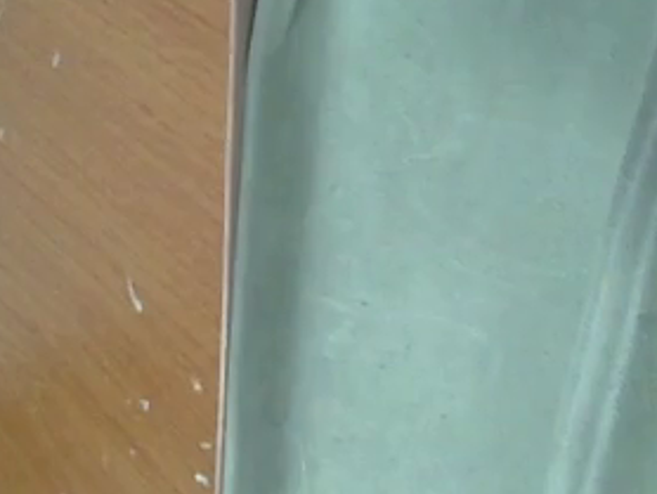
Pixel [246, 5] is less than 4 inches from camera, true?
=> No
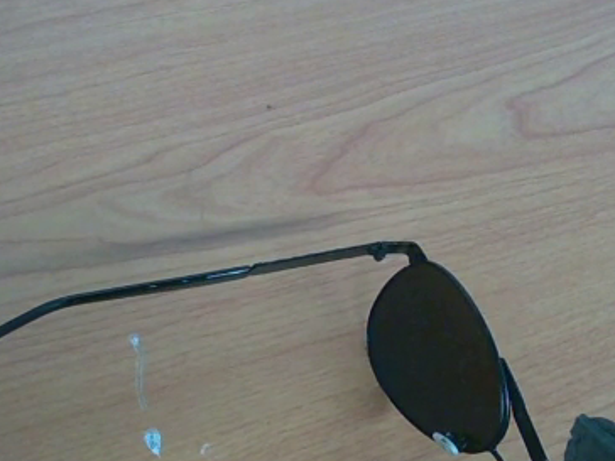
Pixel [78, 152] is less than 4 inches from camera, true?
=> No
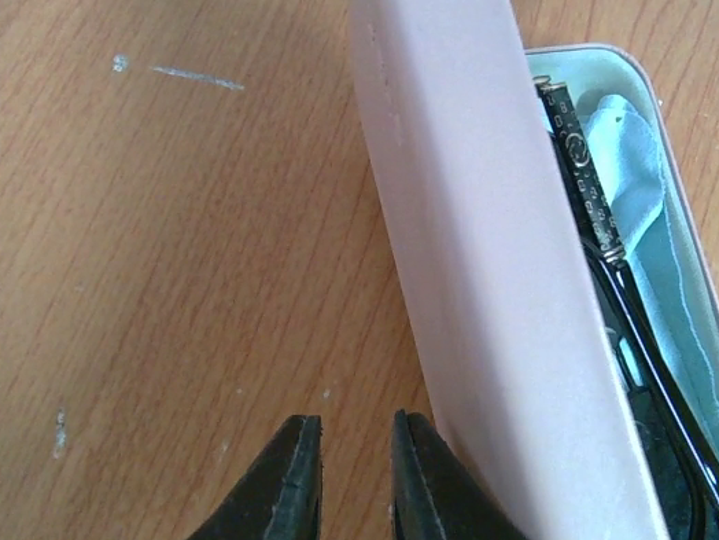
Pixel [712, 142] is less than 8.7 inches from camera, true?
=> Yes
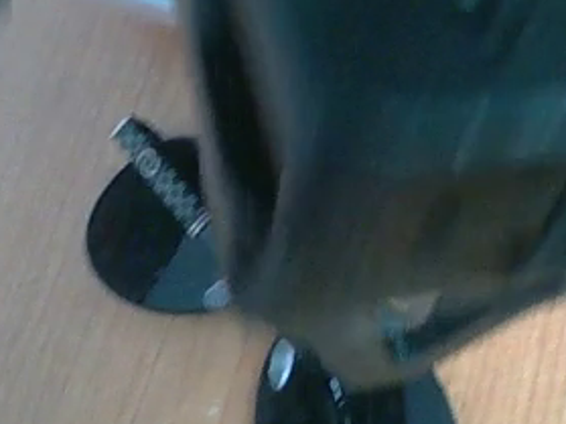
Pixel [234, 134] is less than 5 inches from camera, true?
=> Yes
